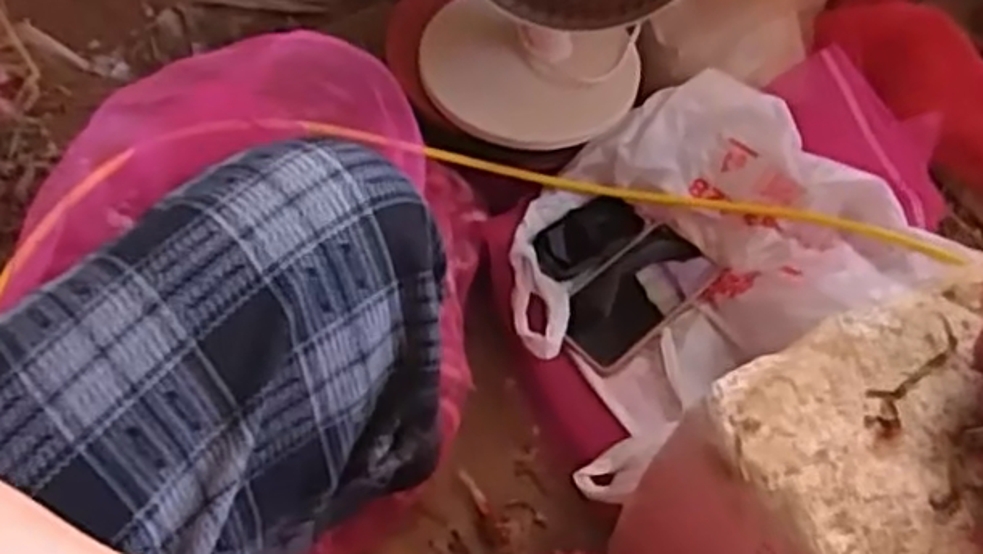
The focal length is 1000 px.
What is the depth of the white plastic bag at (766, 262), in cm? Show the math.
Endpoints: (583, 491), (943, 238)
Real size ≈ 39.1 cm
Apparent size = √((943 − 583)² + (491 − 238)²) = 440 px
Distance = focal length × real size / apparent size = 1000 × 39.1 / 440 = 88.9 cm
